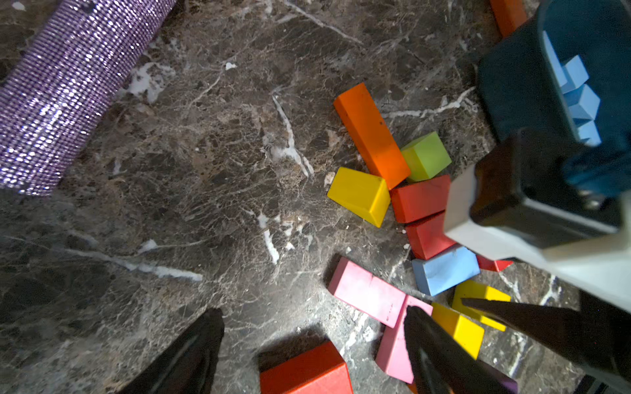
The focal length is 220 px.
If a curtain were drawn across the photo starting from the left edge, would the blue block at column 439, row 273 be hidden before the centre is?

no

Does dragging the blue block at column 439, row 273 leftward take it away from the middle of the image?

no

